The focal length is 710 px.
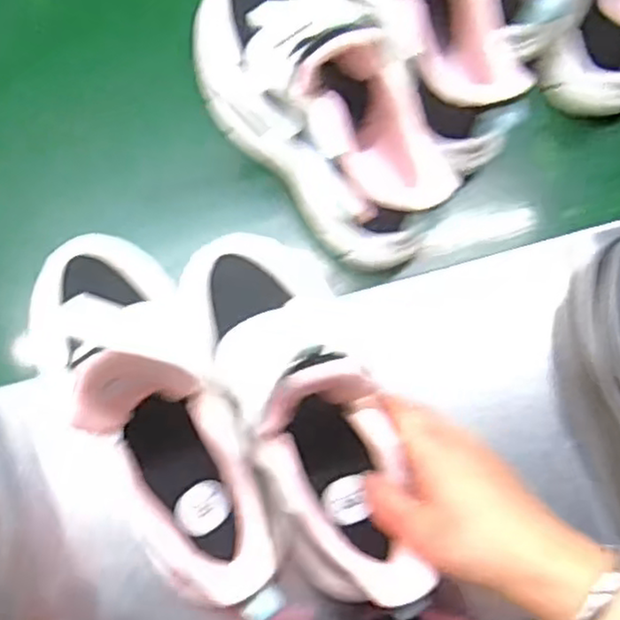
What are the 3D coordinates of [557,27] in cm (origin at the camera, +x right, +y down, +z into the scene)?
(17.7, -20.2, 52.3)

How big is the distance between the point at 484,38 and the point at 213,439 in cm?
31.5

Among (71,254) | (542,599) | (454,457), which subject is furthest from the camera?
(71,254)

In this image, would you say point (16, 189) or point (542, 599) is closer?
point (542, 599)

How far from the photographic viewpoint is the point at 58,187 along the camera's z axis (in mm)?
523

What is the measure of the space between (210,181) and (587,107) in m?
0.29

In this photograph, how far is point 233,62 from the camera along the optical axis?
0.49 meters

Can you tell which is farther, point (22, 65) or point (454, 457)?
point (22, 65)

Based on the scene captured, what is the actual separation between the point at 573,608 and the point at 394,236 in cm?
25.3

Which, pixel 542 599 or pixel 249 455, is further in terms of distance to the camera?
pixel 249 455

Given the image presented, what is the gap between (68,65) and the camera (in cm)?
52.2

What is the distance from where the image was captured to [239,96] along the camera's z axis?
49.2 cm

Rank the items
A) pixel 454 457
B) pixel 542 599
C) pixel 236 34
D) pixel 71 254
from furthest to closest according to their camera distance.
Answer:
pixel 236 34 → pixel 71 254 → pixel 454 457 → pixel 542 599

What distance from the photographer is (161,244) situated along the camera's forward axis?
533 mm

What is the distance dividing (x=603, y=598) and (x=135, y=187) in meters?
0.40

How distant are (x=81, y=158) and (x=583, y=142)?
38.3 cm

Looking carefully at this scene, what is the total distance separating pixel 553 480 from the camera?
0.49 m

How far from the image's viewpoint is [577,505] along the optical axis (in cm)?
48.3

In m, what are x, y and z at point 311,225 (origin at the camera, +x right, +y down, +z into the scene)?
(0.000, -0.059, 0.501)

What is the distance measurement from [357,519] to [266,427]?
117 millimetres

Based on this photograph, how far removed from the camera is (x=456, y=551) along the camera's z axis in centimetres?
33.7

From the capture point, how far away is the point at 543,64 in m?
0.55

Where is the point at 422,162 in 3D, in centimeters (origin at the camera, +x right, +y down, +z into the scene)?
(6.9, -9.1, 44.6)
